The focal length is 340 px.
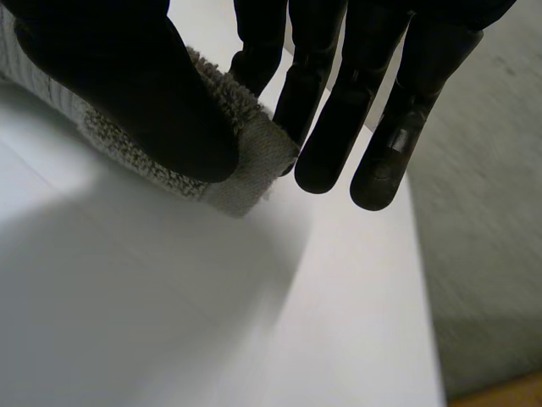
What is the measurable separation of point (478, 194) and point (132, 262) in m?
0.650

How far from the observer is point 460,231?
650mm

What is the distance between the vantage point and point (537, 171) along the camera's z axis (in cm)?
56.5

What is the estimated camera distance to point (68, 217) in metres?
0.125

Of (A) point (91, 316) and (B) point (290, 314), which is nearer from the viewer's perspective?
(A) point (91, 316)

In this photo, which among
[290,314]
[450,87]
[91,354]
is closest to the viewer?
[91,354]

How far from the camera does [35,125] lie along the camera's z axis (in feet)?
0.455

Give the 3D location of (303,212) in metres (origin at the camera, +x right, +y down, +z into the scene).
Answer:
(0.026, 0.008, 0.243)

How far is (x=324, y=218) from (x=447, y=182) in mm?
462

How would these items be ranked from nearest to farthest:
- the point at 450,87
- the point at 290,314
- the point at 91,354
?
the point at 91,354 → the point at 290,314 → the point at 450,87

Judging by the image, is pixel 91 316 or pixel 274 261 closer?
pixel 91 316

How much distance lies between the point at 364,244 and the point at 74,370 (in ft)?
0.751

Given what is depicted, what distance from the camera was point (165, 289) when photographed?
0.138 m

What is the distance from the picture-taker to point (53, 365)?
0.101m

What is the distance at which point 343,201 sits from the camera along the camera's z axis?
298mm

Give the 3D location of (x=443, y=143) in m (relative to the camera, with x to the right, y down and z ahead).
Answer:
(0.311, -0.101, 0.589)

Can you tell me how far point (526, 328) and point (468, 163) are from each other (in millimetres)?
402

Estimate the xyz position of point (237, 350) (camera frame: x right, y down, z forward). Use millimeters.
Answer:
(-13, 66, 147)

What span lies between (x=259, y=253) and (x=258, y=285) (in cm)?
1.9

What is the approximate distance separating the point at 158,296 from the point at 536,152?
657mm

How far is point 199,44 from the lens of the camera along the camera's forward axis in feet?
1.119

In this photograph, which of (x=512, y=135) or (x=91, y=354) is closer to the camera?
(x=91, y=354)

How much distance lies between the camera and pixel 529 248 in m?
0.624
